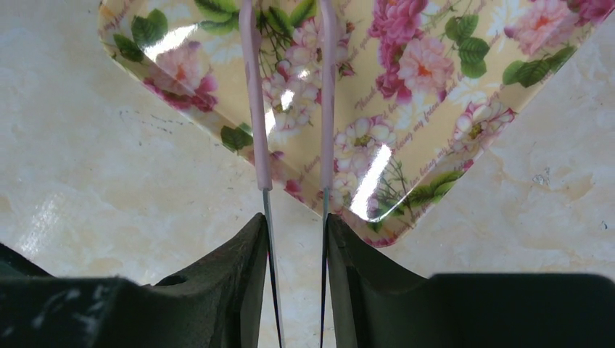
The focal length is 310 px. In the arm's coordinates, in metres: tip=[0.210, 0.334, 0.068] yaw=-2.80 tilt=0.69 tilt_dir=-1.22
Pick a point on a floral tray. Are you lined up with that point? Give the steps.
Floral tray: at (447, 61)
Where the gripper would land, going straight down: (300, 200)
Offset right in the picture ≈ 0.083 m
Offset up in the picture ≈ 0.080 m
Picture right, in the arm's axes = (cos(yaw), sin(yaw)) = (cos(-2.80), sin(-2.80)) = (-0.942, -0.335)
Picture up, in the arm's axes = (-sin(yaw), cos(yaw)) = (0.335, -0.942)
Move = offset right × picture right + offset up × picture up = 0.083 × (-0.942, -0.335) + 0.080 × (0.335, -0.942) = (-0.051, -0.103) m
Target = tip + move = (0.210, 0.334) + (-0.051, -0.103) = (0.159, 0.231) m
Length of the move = √((-0.051)² + (-0.103)²) = 0.115 m
Lined up (within 0.02 m)? 0.115 ≥ 0.02, so no
